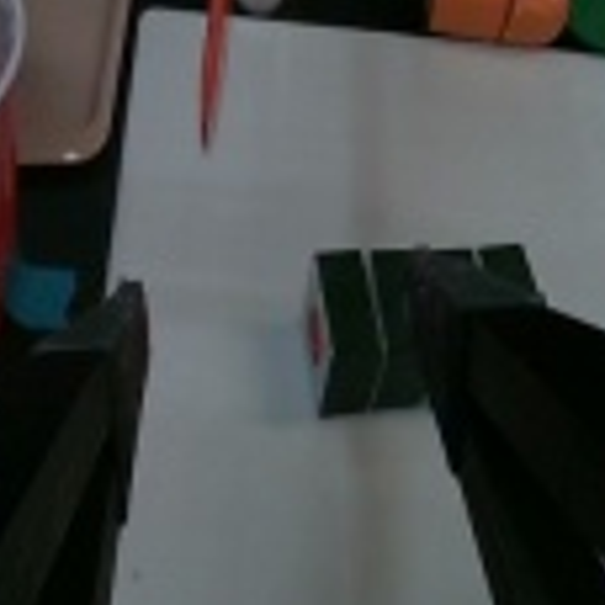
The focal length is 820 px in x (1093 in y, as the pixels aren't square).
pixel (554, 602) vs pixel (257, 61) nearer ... Pixel (554, 602).
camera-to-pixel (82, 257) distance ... 39.5 centimetres.
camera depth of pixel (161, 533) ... 33.6 centimetres.
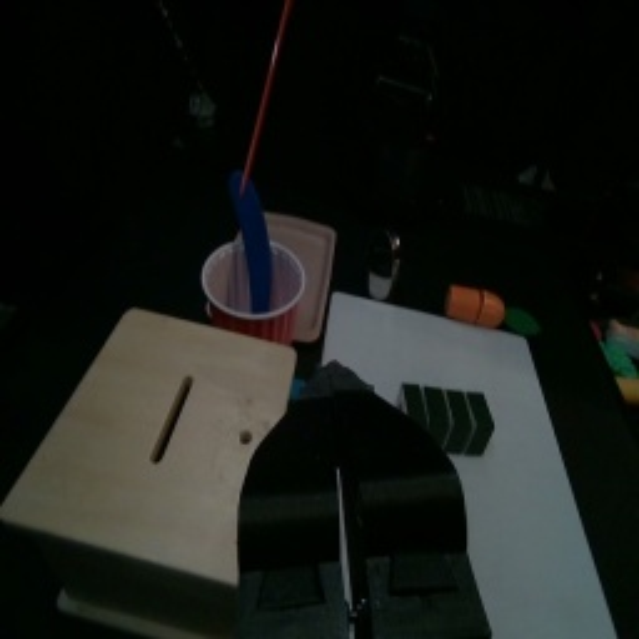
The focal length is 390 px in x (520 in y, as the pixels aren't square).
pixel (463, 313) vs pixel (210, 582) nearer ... Pixel (210, 582).
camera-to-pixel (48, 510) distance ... 22.0 centimetres.
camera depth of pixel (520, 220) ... 76.5 centimetres.
